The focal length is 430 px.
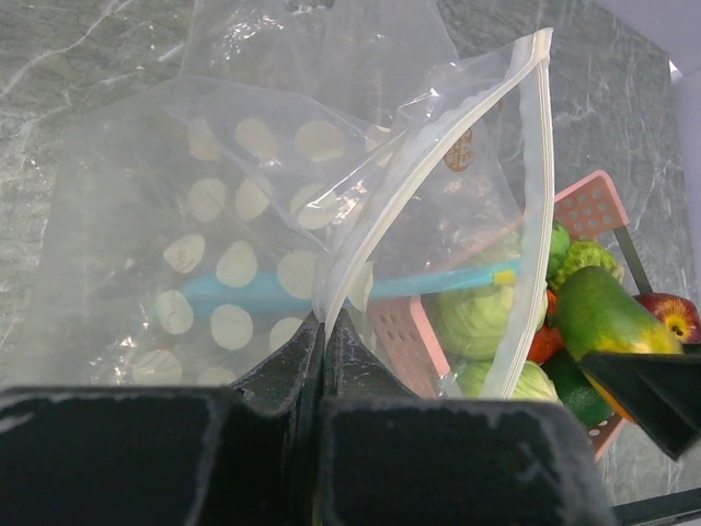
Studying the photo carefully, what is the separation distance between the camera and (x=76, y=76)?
0.286 meters

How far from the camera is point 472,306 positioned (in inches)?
12.14

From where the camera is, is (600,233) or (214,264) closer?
(214,264)

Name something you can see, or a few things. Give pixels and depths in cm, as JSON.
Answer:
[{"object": "teal zipper", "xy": [438, 283], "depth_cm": 30.3}, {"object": "zip-top bag", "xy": [218, 208], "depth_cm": 31.4}]

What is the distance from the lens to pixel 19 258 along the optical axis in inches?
10.04

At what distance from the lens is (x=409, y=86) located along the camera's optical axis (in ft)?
1.412

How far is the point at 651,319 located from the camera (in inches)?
12.36

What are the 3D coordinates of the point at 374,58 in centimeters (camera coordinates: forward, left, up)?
(41.6, -2.4, 20.2)

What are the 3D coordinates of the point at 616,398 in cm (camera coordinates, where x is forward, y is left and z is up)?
(28.7, -18.1, -9.0)

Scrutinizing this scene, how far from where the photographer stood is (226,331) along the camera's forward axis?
0.290 meters

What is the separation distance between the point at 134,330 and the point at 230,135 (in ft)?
0.523

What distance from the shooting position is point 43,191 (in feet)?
0.874

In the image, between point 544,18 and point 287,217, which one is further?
point 544,18

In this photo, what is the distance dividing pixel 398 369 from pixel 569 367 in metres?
0.170

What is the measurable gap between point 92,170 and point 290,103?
0.532ft

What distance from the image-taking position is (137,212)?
291 mm

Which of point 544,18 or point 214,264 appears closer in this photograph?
point 214,264

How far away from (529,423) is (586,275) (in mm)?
377
